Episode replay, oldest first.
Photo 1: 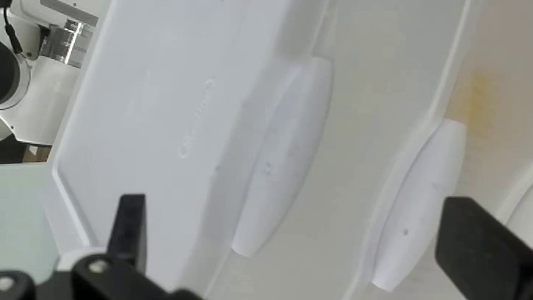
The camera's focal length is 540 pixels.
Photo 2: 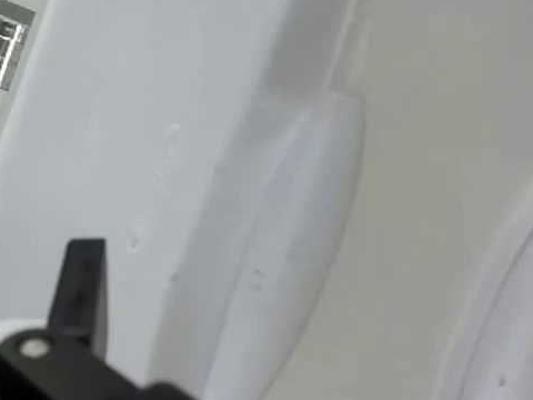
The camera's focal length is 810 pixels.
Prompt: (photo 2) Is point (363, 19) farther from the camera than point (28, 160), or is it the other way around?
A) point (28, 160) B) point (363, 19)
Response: A)

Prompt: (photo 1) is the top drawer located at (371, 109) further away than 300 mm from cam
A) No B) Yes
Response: A)

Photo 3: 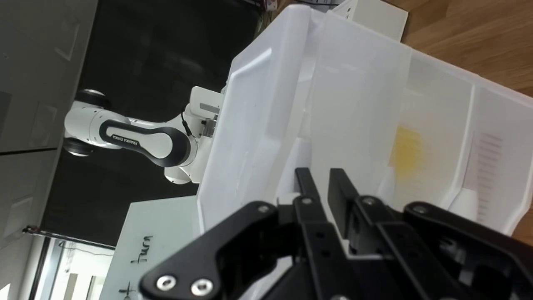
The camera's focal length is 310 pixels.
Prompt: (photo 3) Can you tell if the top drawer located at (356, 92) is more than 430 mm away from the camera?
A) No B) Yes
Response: A)

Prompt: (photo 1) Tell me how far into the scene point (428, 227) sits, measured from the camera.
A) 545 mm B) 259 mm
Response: B)

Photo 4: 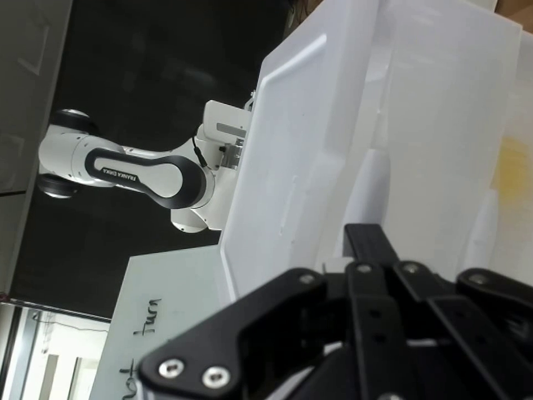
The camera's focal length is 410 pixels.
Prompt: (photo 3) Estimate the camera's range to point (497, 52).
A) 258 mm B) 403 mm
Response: B)

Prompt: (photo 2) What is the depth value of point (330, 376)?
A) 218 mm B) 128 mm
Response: A)

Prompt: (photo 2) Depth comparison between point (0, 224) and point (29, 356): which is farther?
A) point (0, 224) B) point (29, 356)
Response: A)

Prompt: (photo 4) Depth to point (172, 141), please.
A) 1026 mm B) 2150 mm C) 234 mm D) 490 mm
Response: B)

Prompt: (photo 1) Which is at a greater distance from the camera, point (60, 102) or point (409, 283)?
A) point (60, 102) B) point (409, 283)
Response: A)

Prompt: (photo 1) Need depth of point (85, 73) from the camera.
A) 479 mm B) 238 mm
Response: A)

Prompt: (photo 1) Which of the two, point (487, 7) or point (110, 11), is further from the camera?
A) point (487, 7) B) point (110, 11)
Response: B)

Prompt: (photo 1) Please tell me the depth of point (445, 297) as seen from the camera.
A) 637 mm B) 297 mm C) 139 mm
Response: B)

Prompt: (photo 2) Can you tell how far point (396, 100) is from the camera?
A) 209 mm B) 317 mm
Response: A)

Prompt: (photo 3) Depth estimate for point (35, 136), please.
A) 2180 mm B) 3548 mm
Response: B)

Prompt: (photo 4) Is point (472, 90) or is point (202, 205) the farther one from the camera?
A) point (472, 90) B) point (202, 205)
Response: B)

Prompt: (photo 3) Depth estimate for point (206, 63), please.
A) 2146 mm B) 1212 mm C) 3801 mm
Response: A)

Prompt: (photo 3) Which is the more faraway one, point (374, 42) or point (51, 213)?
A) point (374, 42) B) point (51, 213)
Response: B)

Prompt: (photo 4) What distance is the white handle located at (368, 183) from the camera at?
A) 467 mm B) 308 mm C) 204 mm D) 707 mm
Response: C)

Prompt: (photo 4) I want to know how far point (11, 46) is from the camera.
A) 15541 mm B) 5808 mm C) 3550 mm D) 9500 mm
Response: C)

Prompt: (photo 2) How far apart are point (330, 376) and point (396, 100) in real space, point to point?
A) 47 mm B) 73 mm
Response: B)

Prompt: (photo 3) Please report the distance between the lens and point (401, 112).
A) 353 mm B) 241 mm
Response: B)

